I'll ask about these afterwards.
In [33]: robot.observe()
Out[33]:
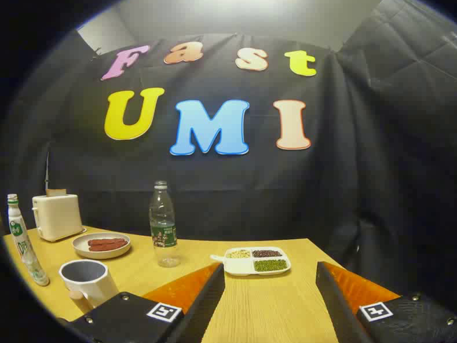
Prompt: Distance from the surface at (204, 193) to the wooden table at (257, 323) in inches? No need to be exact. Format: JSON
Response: {"answer_in": 26}

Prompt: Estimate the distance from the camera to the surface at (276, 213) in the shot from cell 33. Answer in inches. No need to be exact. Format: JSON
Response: {"answer_in": 33}

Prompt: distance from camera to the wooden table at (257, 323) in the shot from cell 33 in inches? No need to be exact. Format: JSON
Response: {"answer_in": 7}

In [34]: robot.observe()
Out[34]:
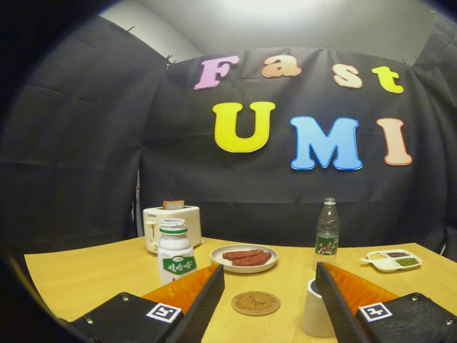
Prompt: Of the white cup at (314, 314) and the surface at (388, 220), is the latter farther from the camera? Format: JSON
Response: {"answer": true}

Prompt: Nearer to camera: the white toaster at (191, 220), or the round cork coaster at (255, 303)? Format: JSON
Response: {"answer": "round cork coaster"}

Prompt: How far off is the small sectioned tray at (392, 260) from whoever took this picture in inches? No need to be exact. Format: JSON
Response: {"answer_in": 12}

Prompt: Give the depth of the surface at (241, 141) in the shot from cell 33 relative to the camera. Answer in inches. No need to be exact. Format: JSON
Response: {"answer_in": 34}

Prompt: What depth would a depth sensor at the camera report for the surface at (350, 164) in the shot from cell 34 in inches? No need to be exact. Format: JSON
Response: {"answer_in": 30}

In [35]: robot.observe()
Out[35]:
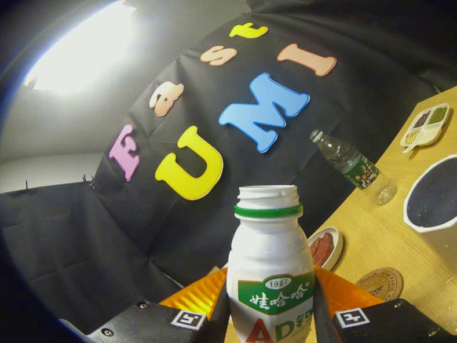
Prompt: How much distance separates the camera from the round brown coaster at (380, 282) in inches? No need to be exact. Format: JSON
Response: {"answer_in": 5}

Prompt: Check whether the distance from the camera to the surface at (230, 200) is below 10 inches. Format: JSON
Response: {"answer": false}

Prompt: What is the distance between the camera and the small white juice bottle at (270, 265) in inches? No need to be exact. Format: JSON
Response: {"answer_in": 3}

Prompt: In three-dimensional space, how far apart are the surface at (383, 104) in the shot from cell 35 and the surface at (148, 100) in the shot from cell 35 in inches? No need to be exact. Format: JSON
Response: {"answer_in": 52}

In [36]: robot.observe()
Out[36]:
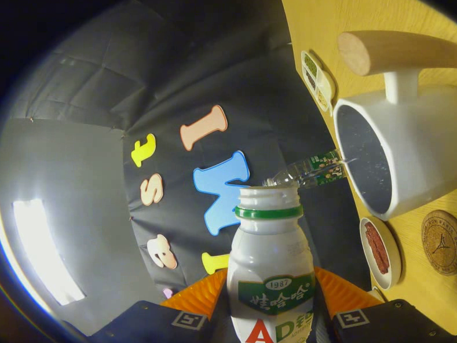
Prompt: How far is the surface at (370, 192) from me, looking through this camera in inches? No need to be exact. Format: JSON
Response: {"answer_in": 3}

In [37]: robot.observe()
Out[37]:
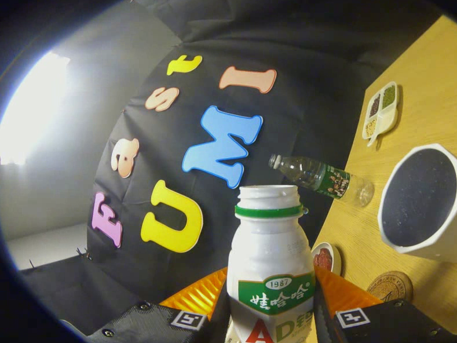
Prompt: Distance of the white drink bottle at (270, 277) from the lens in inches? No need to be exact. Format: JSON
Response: {"answer_in": 3}

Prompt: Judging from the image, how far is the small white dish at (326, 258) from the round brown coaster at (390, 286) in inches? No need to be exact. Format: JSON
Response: {"answer_in": 7}

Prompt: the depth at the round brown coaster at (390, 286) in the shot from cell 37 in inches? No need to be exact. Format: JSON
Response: {"answer_in": 4}

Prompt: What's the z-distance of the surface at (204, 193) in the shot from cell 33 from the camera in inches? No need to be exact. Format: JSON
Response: {"answer_in": 32}

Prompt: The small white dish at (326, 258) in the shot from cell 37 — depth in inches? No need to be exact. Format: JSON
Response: {"answer_in": 11}

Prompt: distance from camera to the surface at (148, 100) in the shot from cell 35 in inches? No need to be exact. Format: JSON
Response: {"answer_in": 42}

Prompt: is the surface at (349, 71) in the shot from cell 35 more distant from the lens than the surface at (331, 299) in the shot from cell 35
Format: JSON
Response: {"answer": true}

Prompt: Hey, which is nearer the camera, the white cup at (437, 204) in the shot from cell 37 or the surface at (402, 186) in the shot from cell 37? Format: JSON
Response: {"answer": "white cup at (437, 204) in the shot from cell 37"}

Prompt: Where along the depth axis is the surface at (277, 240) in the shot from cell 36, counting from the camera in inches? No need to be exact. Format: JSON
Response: {"answer_in": 4}

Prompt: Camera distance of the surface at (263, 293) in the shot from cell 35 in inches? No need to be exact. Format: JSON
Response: {"answer_in": 3}

